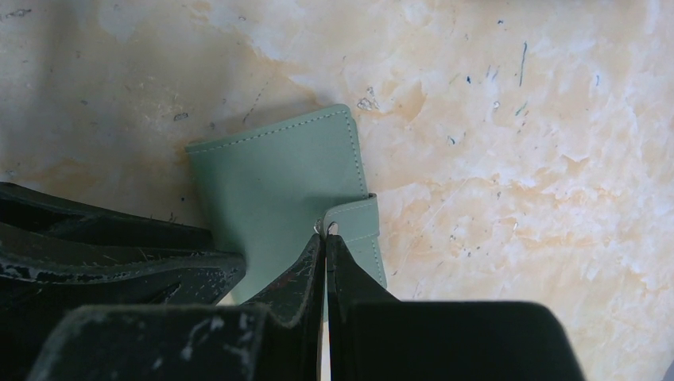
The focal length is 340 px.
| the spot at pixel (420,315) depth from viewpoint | 33mm |
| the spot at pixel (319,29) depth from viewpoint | 157mm |
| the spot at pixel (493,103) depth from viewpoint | 200mm |
